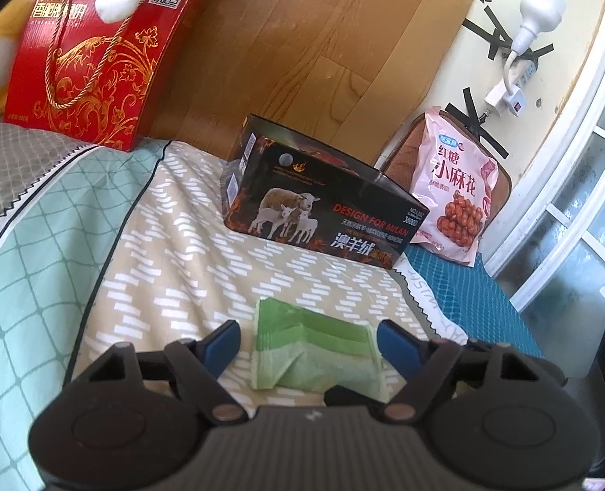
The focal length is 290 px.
Point x=558, y=232 vs point x=153, y=441: is the first one nearer the camera?
[A] No
[B] Yes
A
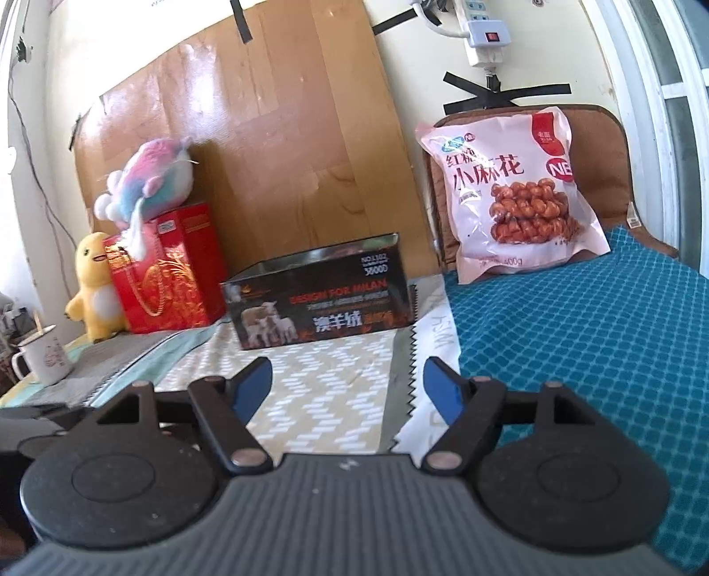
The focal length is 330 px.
Point x=107, y=117 vs point x=499, y=130: is the first one nearer the camera?
[A] No
[B] Yes
A
